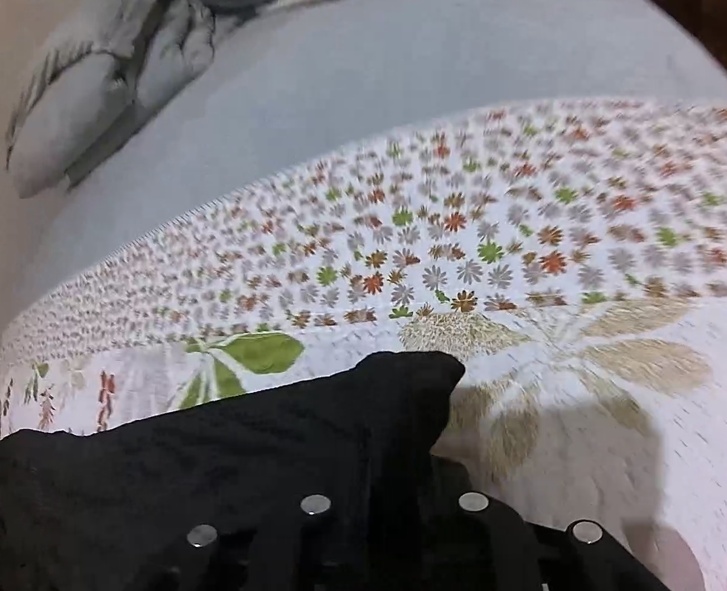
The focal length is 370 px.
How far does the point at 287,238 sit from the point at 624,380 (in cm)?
24.5

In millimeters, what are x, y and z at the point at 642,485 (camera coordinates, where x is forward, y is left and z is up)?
(109, -119, -78)

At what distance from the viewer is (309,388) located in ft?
0.665

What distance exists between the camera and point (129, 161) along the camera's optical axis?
2.279ft

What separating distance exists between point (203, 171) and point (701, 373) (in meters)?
0.528

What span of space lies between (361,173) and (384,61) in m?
0.203

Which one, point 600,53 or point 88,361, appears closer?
point 600,53

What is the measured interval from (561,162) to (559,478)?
0.187 m

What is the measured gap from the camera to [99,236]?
22.44 inches

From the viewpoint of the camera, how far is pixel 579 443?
131 millimetres

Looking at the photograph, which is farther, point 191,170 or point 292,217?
point 191,170

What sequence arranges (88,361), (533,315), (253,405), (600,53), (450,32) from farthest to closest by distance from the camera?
1. (88,361)
2. (450,32)
3. (600,53)
4. (253,405)
5. (533,315)

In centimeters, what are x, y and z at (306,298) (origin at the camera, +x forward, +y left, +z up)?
(24.1, 3.7, -0.2)

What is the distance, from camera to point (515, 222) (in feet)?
0.646

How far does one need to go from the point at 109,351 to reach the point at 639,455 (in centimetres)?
51.2

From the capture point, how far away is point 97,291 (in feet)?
1.570

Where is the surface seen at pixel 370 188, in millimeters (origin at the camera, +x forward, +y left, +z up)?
(263, -4, 78)

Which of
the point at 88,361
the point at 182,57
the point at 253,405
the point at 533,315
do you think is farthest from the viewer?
the point at 182,57

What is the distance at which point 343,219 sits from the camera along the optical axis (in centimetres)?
25.9

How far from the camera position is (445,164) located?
0.243 metres

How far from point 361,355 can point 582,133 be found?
0.695ft

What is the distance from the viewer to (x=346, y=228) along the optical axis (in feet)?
0.832

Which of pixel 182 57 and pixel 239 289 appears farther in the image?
pixel 182 57
